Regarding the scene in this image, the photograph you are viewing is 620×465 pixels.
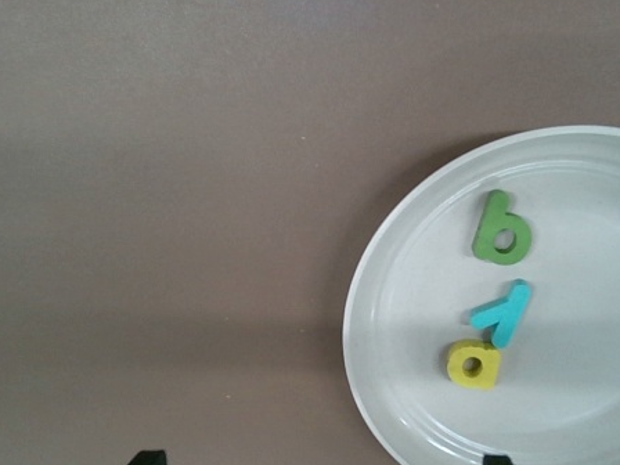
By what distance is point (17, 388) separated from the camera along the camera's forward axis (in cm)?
32.4

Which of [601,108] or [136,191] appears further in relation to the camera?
[136,191]

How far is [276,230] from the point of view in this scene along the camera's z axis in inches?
10.62

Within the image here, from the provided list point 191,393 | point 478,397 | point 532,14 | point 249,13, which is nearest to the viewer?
point 532,14

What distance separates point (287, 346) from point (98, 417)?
0.413ft

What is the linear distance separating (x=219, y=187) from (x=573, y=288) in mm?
178

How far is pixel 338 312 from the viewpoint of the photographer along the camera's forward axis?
0.275 m

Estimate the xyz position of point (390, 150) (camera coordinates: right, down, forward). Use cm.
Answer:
(3.8, -3.8, 24.9)

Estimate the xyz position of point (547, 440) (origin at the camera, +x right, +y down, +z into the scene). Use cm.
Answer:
(12.6, 11.1, 26.6)

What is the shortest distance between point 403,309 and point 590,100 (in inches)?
5.01

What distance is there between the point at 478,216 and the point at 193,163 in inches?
5.44

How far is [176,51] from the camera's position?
256mm

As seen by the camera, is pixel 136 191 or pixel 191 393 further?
pixel 191 393

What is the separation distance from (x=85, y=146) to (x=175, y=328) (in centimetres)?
10.2

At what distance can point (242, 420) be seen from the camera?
303 mm

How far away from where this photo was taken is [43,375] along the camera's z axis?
31.8 centimetres

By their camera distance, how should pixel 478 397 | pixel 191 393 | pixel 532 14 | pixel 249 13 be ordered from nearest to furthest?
pixel 532 14, pixel 249 13, pixel 478 397, pixel 191 393

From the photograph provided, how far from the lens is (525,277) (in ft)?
0.810

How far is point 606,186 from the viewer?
226 millimetres

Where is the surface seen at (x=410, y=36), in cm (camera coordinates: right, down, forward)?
(4.4, -8.5, 23.5)

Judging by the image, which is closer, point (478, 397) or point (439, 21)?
point (439, 21)

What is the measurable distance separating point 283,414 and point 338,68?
0.185m

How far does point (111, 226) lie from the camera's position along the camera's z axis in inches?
11.23
